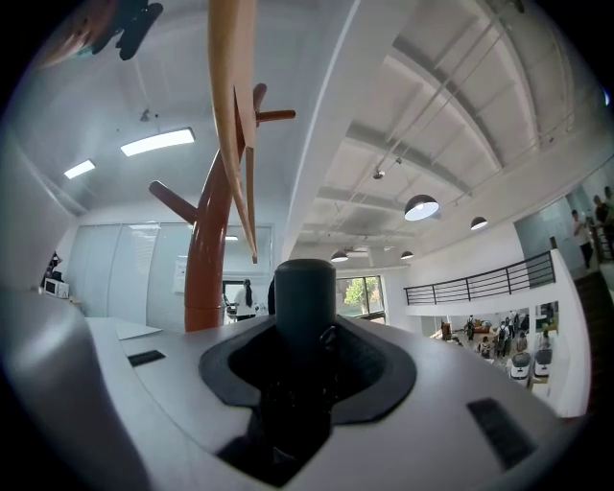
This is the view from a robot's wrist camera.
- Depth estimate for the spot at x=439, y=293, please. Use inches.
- Roughly 158.2 in.
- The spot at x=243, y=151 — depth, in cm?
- Roughly 17.8 cm.
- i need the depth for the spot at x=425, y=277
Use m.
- Roughly 4.685 m.
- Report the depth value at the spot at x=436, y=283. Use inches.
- Roughly 164.0 in.
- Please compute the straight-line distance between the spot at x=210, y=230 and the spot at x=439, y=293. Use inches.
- Roughly 254.6 in.
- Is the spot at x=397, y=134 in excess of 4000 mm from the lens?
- No.
